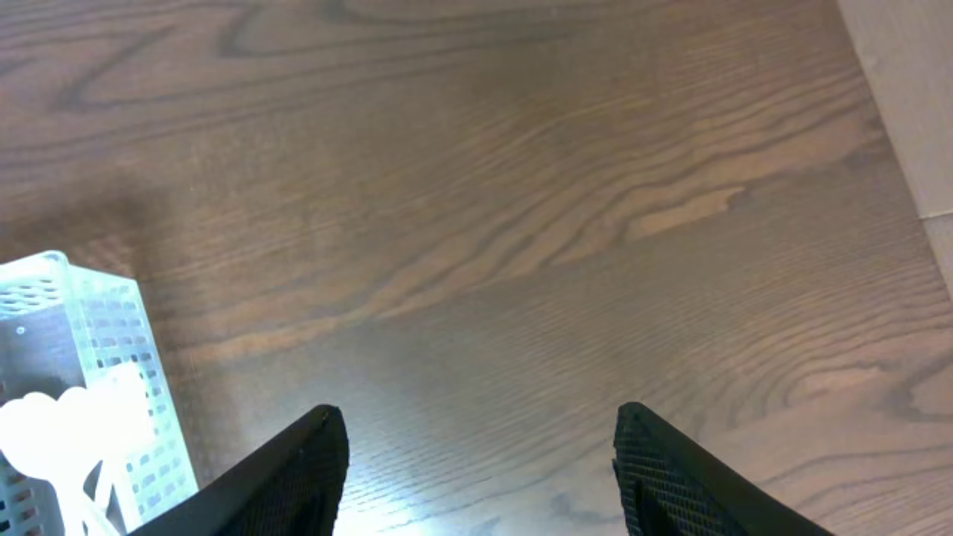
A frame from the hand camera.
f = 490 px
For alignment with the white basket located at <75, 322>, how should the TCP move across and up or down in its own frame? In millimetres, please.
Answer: Left 246 millimetres / down 83 millimetres.
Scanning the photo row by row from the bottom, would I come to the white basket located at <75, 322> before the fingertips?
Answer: No.
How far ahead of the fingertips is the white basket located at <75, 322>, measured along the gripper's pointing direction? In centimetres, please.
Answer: 18.0 centimetres.
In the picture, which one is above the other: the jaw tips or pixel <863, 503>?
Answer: The jaw tips.
